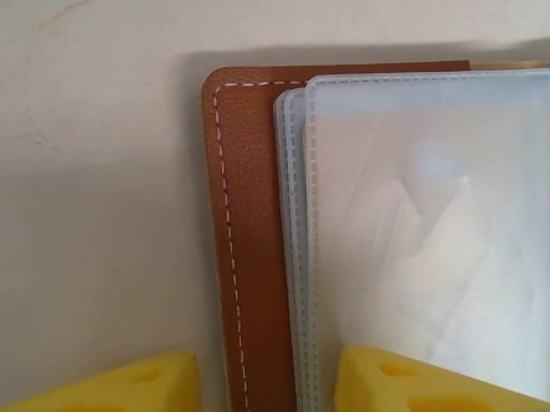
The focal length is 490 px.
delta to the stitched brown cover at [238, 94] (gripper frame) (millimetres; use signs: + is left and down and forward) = (6, -49, 18)
